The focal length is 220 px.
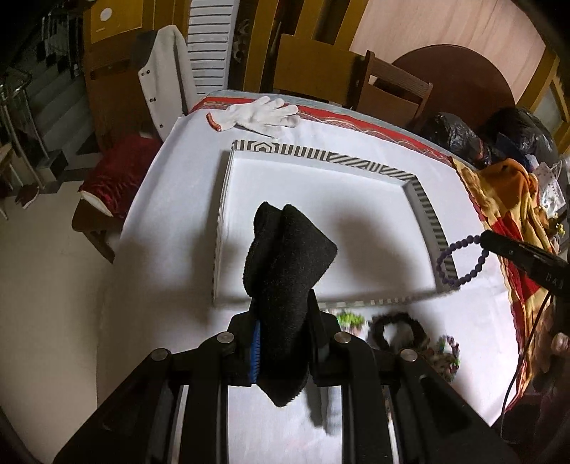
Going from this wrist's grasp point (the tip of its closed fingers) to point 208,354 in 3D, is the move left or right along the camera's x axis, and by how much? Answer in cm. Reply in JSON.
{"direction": "left", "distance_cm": 2.6}

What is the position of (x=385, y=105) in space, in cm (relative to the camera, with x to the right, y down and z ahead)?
(44.9, -60.3, 78.0)

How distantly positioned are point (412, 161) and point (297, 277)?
512mm

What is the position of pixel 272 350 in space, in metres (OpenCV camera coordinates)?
(-0.006, 0.050, 0.090)

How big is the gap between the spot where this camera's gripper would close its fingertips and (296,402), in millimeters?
134

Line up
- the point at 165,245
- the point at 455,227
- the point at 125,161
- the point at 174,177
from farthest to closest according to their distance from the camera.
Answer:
the point at 125,161, the point at 455,227, the point at 174,177, the point at 165,245

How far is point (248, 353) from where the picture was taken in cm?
7.0

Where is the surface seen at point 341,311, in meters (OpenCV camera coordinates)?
(0.060, 0.078, 0.224)

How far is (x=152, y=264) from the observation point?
21.2 cm

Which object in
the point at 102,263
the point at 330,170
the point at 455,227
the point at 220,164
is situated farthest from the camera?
the point at 102,263

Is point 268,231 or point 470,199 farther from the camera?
point 470,199

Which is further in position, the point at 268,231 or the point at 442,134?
the point at 442,134

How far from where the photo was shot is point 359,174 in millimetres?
351

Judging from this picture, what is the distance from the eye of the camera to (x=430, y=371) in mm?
51

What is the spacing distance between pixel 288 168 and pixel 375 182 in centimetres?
16.0

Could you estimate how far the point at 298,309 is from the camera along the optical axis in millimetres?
99

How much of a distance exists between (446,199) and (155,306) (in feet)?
1.946

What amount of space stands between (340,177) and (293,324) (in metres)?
0.296

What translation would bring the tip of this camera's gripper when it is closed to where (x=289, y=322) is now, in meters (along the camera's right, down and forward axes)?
(0.002, 0.003, -0.035)

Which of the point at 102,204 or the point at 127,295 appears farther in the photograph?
the point at 102,204

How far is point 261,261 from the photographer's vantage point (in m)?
0.110

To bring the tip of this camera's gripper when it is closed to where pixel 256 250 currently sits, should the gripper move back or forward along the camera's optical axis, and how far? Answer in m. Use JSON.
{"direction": "back", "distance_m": 0.019}

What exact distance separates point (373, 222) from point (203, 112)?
383 mm

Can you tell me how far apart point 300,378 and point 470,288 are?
410mm

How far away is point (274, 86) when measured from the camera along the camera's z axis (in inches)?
30.93

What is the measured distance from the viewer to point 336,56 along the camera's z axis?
65.6 centimetres

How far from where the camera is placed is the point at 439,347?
9.00 inches
